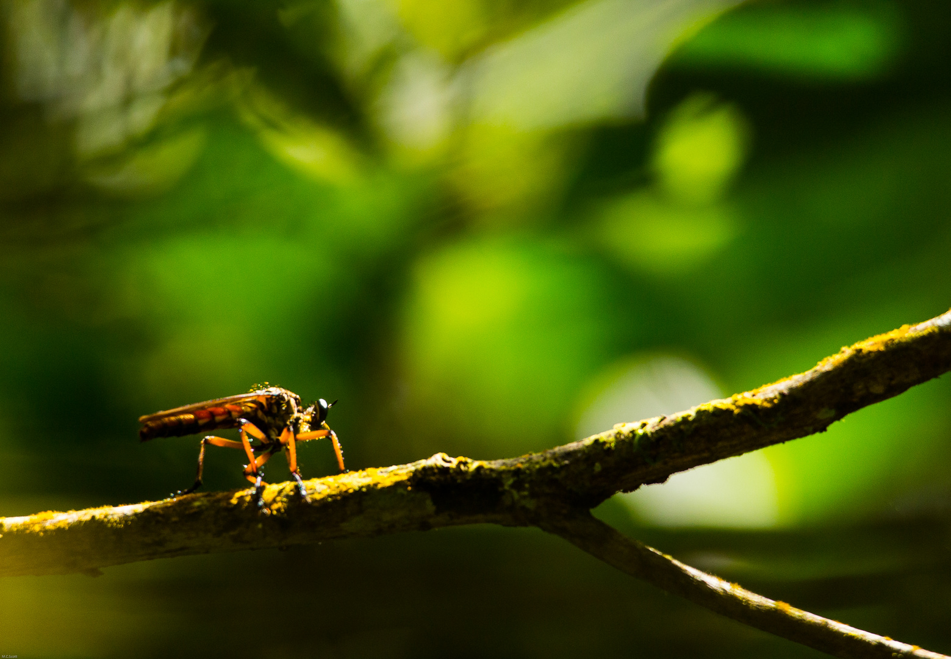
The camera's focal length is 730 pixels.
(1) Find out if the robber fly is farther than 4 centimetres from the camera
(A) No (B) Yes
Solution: B
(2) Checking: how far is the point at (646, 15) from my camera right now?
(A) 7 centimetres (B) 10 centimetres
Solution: B
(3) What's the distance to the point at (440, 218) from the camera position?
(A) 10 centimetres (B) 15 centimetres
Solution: A
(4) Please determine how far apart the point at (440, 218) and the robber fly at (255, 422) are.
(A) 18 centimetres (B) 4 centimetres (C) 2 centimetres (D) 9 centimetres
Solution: B
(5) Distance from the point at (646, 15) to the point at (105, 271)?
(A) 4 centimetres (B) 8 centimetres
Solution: B
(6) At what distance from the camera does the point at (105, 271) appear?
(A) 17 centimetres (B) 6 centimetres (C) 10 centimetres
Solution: C
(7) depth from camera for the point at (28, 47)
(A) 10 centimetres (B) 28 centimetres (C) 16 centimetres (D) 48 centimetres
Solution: A
